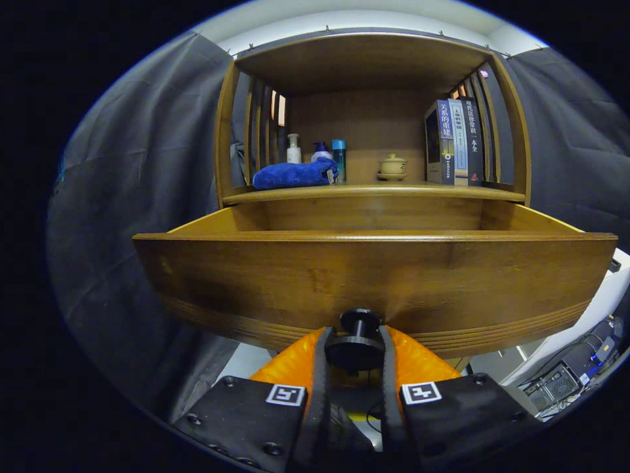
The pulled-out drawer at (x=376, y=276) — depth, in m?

It's roughly 0.135 metres from the lens.

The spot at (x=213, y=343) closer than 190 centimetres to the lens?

Yes.

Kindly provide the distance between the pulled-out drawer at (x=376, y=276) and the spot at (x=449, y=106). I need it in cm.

About 51.4 centimetres, straight-line.

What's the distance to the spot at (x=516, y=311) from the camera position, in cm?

Approximately 11.2 centimetres.

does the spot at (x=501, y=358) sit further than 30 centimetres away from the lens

Yes.

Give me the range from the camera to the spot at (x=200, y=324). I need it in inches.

Roughly 8.1 inches.

